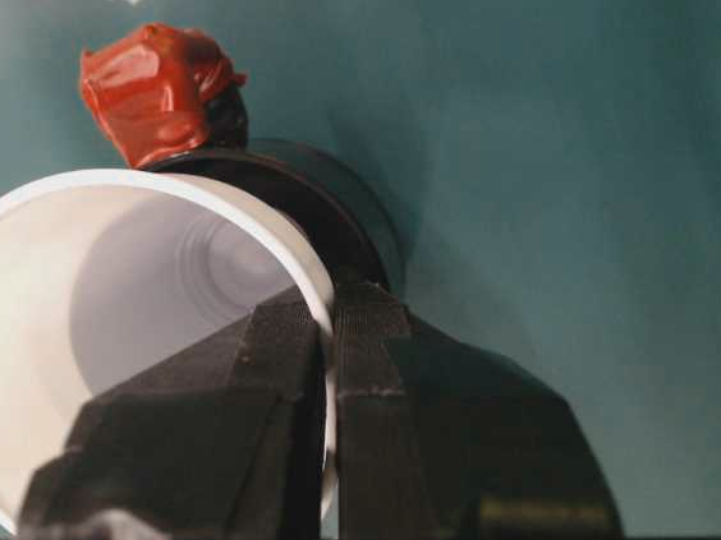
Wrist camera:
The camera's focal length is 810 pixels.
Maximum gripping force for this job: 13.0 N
Distance from camera: which is greater, the lumpy red-orange handle near (152,91) or pixel (458,28)?
pixel (458,28)
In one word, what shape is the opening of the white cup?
Round
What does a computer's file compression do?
It makes files take up less storage space.
How far do you reckon the lumpy red-orange handle near (152,91) is from pixel (628,312)?
0.145 m
Estimate, in the real 3D scene, the distance from pixel (509,134) to pixel (0,40).
0.144 m
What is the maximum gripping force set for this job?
13.0 N
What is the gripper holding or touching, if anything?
The rim of a white cup
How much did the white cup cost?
Can't tell from the photo
